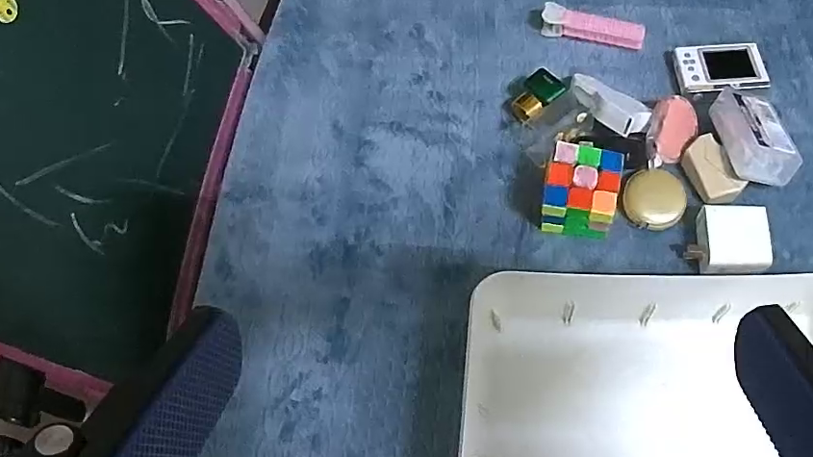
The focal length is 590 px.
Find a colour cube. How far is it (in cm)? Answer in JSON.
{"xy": [582, 190], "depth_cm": 42.9}
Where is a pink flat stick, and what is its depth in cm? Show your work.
Pixel: (597, 26)
Opposite edges: (540, 17), (644, 35)
Apparent size = sqrt((644 - 540)^2 + (35 - 17)^2) = 106 px
Physical size ≈ 10.3 cm
Distance = focal length * physical size / apparent size = 590 * 10.3 / 106 = 57.3 cm
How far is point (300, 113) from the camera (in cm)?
53.7
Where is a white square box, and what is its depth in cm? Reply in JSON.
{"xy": [736, 238], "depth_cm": 42.7}
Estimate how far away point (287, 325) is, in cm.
42.8
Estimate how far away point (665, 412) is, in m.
0.38
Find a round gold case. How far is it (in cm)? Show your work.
Pixel: (656, 199)
Opposite edges: (655, 167), (655, 231)
Apparent size = 231 - 167 = 64 px
Physical size ≈ 5.3 cm
Distance = focal length * physical size / apparent size = 590 * 5.3 / 64 = 48.9 cm
